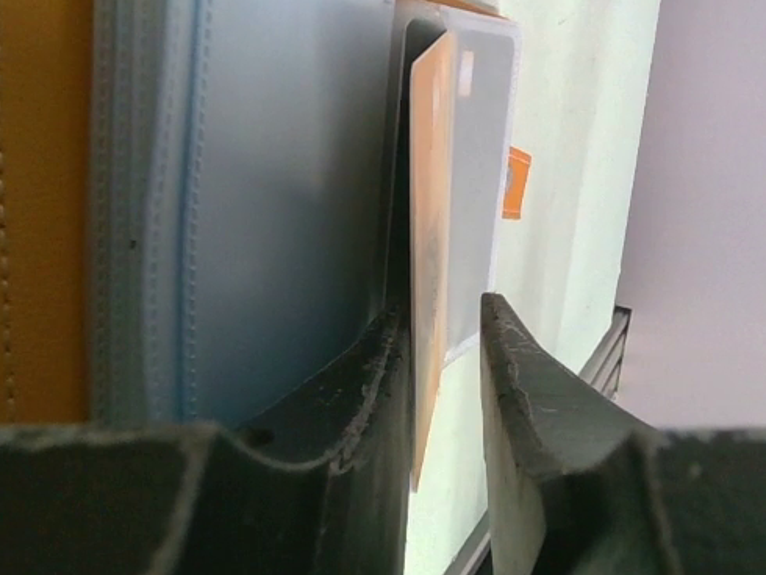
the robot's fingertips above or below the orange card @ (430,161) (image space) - below
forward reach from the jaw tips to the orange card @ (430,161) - 2.1 centimeters
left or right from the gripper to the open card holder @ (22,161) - left
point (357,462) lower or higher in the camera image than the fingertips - lower
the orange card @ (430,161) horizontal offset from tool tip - left: 0.3 centimeters
